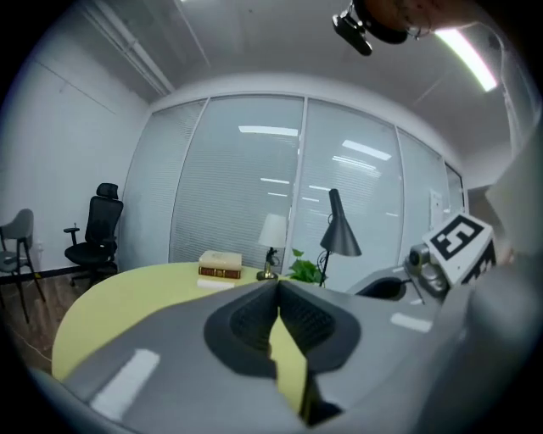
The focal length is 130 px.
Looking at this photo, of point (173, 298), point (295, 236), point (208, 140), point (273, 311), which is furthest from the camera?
point (208, 140)

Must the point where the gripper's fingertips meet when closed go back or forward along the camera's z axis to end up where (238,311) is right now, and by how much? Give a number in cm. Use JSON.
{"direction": "back", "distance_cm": 5.4}

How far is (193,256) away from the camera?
1025 millimetres

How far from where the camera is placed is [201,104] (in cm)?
116.0

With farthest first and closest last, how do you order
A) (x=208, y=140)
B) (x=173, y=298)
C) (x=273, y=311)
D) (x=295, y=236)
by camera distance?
(x=208, y=140) → (x=295, y=236) → (x=173, y=298) → (x=273, y=311)

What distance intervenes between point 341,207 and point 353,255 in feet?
0.687

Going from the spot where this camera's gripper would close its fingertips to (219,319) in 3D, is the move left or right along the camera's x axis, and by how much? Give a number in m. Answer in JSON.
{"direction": "left", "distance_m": 0.032}

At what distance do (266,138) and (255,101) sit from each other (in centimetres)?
55.8

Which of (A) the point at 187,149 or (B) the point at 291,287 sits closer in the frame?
(B) the point at 291,287

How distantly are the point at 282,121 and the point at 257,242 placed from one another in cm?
114.2

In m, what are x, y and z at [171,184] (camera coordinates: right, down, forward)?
(-1.047, -0.324, 1.100)

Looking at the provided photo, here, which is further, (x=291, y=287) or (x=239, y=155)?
(x=239, y=155)

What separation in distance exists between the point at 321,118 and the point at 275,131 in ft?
1.658

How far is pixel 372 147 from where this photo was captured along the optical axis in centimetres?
102.0

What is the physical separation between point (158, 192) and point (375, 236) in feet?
7.285

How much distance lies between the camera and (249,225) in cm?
101.2

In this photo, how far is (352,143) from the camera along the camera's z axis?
103.0 cm

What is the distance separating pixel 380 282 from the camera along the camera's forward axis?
0.131m

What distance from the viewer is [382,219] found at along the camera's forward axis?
97.1cm

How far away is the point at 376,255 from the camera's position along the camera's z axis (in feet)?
3.104

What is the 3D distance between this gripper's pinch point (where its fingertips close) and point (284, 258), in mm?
921

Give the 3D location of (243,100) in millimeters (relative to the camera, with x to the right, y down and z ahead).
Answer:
(-336, -1289, 1120)

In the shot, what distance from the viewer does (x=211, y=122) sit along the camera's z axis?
1.121 m

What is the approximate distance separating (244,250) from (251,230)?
0.574 ft

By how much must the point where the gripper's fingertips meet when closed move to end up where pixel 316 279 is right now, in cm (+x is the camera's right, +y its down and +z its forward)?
(19.0, 23.7, 41.9)

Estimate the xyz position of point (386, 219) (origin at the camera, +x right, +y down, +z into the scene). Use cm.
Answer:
(106.2, 4.1, 97.0)
